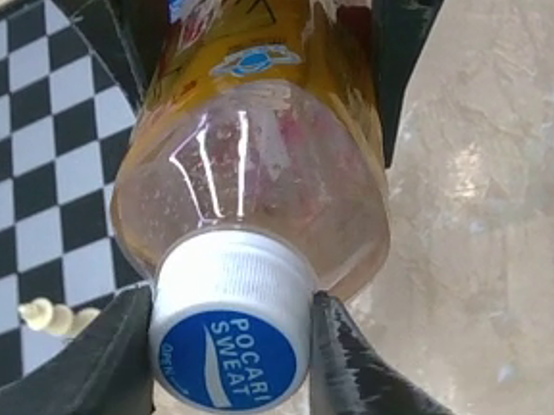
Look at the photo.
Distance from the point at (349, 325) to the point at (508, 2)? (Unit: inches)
~14.1 in
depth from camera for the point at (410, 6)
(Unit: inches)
~7.7 in
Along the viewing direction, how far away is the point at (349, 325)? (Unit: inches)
~4.8 in
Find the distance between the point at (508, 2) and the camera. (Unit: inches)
~16.9 in
